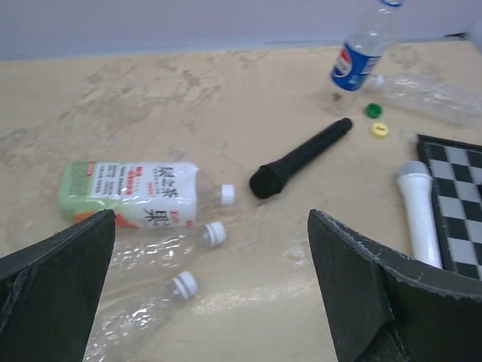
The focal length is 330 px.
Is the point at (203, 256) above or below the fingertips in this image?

The point at (203, 256) appears below the fingertips in the image.

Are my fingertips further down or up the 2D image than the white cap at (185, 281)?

The fingertips are further up in the 2D image.

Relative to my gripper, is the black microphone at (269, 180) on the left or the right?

For the black microphone at (269, 180), it's right.

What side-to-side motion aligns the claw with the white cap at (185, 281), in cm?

Roughly 4.4cm to the left for the white cap at (185, 281).

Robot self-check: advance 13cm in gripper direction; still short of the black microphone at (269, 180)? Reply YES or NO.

YES

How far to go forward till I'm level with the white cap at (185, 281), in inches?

2.9in ahead.

